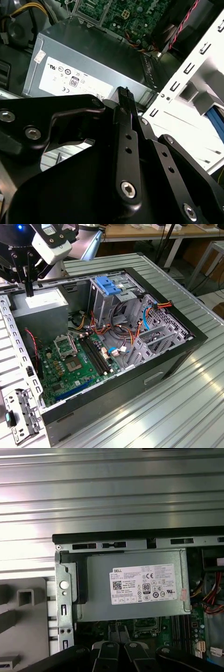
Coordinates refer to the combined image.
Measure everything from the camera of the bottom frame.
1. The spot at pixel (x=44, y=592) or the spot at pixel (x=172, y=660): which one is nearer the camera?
the spot at pixel (x=172, y=660)
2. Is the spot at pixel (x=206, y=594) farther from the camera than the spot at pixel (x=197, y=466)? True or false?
false
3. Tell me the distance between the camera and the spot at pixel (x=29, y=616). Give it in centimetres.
around 35.6 centimetres
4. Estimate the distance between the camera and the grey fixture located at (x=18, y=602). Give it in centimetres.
around 31.7 centimetres
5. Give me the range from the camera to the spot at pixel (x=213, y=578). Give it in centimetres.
around 34.2 centimetres
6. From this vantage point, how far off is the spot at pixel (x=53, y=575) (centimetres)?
around 36.9 centimetres
